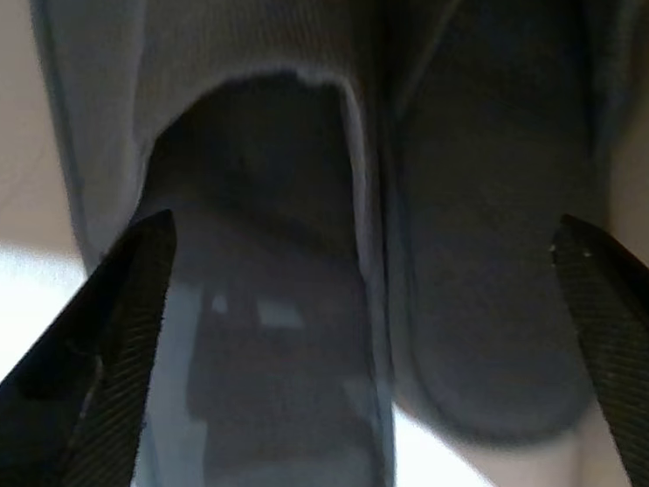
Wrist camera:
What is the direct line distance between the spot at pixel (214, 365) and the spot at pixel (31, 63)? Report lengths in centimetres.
10.7cm
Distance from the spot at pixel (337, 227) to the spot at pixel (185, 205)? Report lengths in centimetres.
4.2cm
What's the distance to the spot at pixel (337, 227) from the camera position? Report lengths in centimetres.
15.9cm
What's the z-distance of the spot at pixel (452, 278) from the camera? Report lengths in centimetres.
16.4cm
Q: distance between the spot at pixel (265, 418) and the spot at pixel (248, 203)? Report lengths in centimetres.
6.3cm
